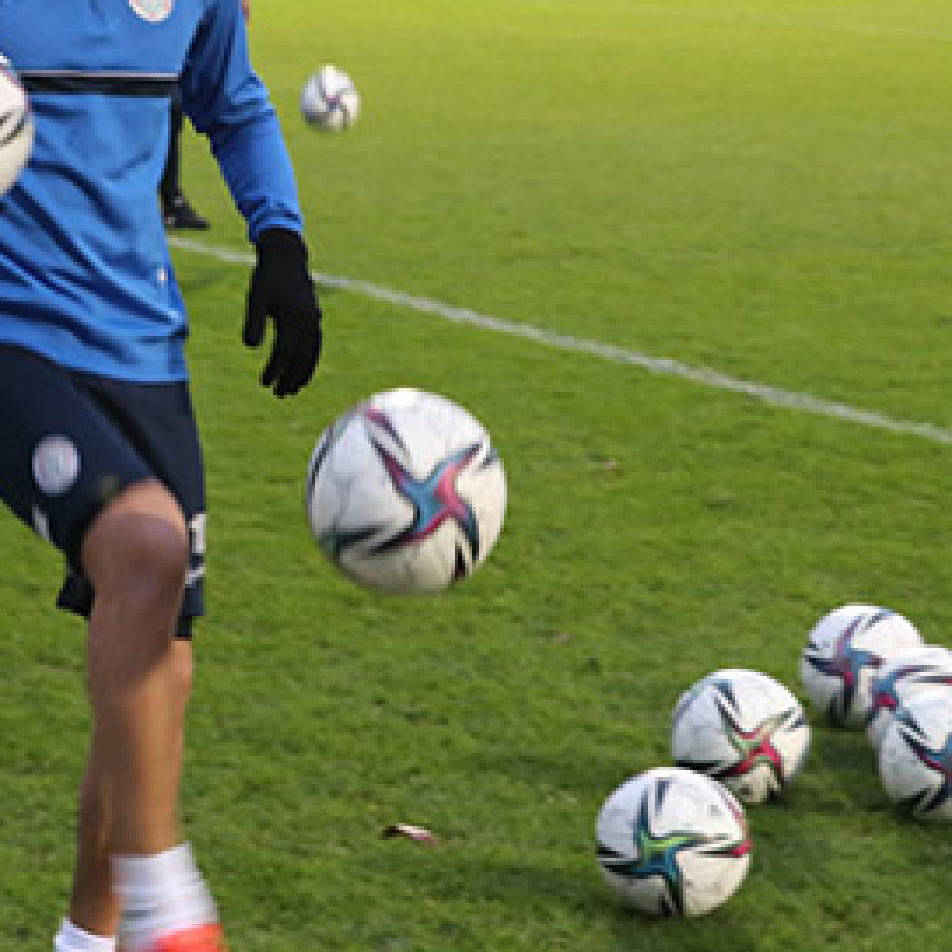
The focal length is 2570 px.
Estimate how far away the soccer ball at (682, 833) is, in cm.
411.3
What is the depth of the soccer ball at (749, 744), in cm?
465.2
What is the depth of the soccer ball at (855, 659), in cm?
508.6
